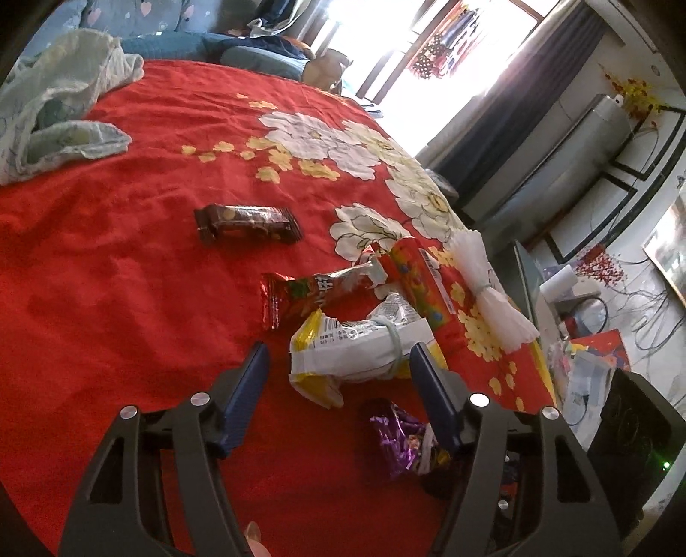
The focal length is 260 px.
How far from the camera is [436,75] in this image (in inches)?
78.85

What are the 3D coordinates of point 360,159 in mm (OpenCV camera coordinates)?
(24, -153, 307)

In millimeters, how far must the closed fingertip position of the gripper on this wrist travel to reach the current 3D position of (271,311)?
40

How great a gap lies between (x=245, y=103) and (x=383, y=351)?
1.118 ft

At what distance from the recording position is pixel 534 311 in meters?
0.769

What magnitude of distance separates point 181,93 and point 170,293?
0.954 ft

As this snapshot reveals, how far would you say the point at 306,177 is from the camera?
0.732 ft

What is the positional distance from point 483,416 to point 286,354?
0.092m

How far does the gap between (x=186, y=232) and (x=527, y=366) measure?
0.343m

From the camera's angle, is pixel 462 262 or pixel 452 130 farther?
pixel 452 130

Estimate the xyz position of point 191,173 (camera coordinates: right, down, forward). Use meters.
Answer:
(-0.108, -0.077, 0.156)

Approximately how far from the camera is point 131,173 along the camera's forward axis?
12.7cm

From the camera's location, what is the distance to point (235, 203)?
16.2cm

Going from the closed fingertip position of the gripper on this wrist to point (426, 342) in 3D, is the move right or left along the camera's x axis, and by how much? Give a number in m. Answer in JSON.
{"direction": "right", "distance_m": 0.047}

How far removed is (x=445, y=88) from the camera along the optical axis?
203.7 cm

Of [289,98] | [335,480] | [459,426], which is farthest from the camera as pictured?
[289,98]

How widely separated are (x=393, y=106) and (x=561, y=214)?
1905 mm

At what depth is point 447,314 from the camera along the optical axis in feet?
0.537

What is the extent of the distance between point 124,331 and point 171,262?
0.045 m

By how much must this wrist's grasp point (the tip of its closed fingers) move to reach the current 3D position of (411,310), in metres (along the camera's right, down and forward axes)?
(0.041, -0.018, 0.017)

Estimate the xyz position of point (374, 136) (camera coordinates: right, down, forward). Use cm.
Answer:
(5.8, -25.4, 41.1)

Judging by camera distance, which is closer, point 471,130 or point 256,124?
point 256,124

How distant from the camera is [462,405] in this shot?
0.229 feet

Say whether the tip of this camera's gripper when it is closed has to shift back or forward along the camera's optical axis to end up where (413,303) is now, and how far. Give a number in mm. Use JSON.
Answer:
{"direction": "forward", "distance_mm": 49}

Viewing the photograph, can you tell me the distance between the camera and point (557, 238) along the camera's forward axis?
1.395m

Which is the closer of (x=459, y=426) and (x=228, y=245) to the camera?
(x=459, y=426)

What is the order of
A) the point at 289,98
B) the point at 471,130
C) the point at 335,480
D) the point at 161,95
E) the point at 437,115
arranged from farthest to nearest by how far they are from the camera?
1. the point at 437,115
2. the point at 471,130
3. the point at 289,98
4. the point at 161,95
5. the point at 335,480
